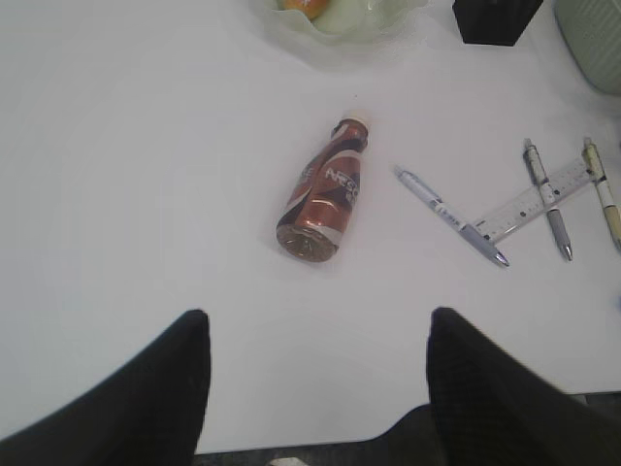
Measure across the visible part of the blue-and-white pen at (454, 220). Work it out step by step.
Real span ≈ 14.9 cm
Edge pixels: (395, 167), (506, 266)
Apparent span = √((506 - 395)² + (266 - 167)²) = 149 px
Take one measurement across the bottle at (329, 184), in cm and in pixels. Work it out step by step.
Real span ≈ 5.5 cm
Edge pixels: (302, 172), (356, 197)
Apparent span = √((356 - 302)² + (197 - 172)²) = 60 px
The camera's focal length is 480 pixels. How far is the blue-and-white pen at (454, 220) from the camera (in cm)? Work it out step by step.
Distance from the camera = focal length · real span / apparent span = 480 · 14.9 / 149 = 48.0 cm
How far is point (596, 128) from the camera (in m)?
0.583
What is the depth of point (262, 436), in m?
0.373
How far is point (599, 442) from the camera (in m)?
0.065
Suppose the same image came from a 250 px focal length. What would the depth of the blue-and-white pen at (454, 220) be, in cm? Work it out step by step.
Distance from the camera = focal length · real span / apparent span = 250 · 14.9 / 149 = 25.0 cm
